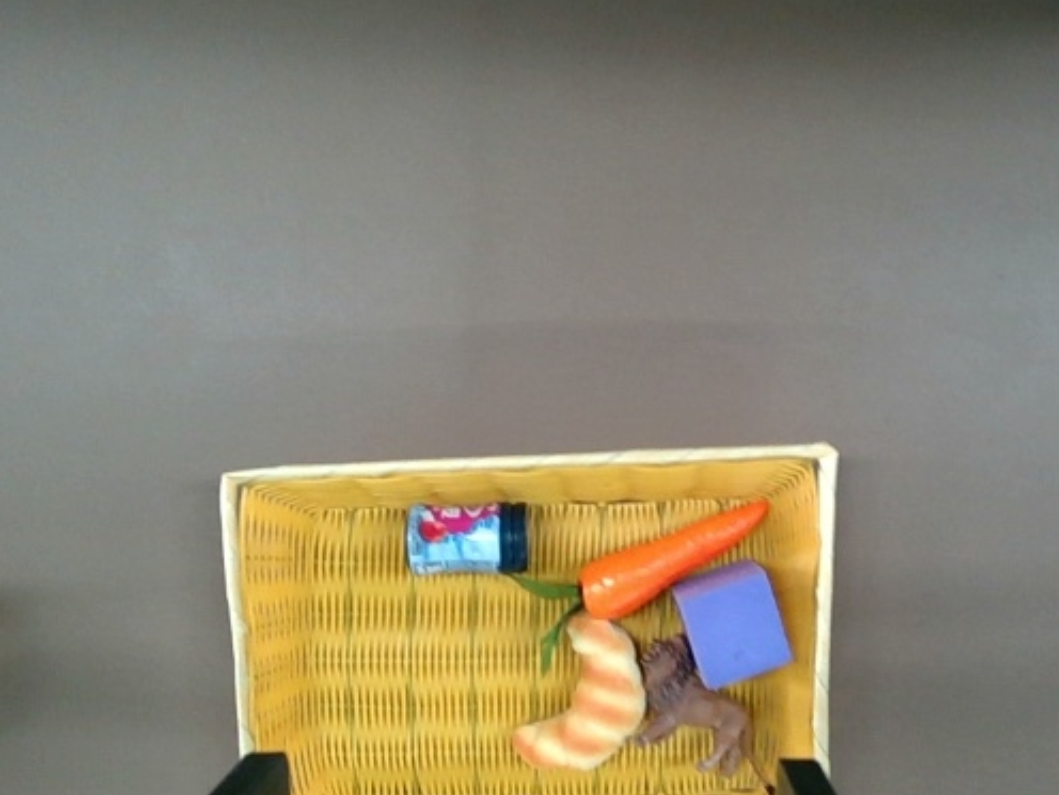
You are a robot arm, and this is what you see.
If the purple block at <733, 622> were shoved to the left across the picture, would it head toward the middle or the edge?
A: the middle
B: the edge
A

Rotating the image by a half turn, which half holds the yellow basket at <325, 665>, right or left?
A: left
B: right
B

